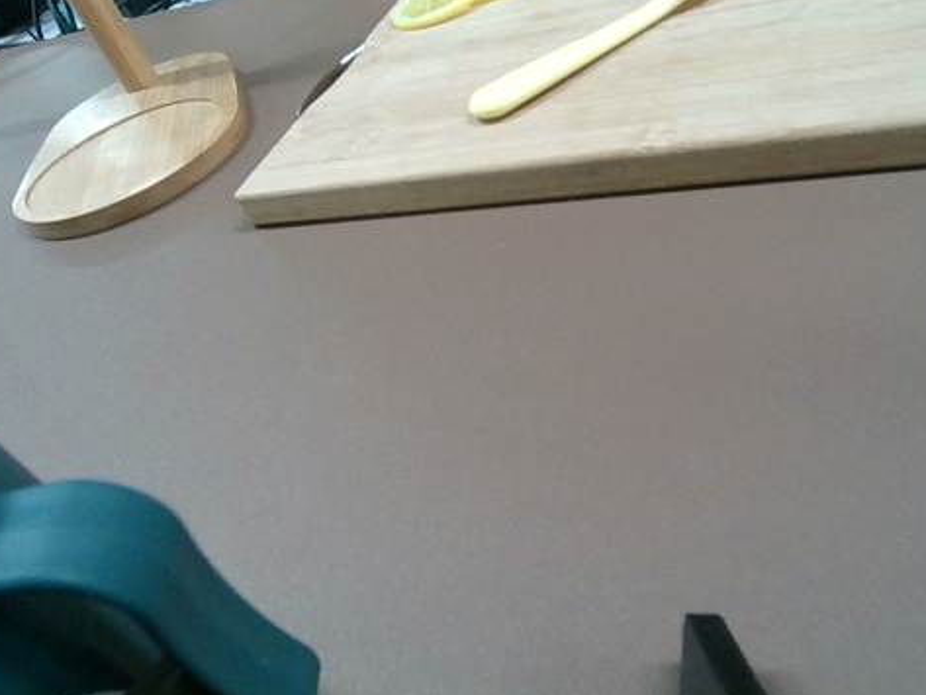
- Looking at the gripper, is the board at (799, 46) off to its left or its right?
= right
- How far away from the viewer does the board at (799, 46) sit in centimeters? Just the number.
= 28.7
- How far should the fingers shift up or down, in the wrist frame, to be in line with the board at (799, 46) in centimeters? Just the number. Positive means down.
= -17.4
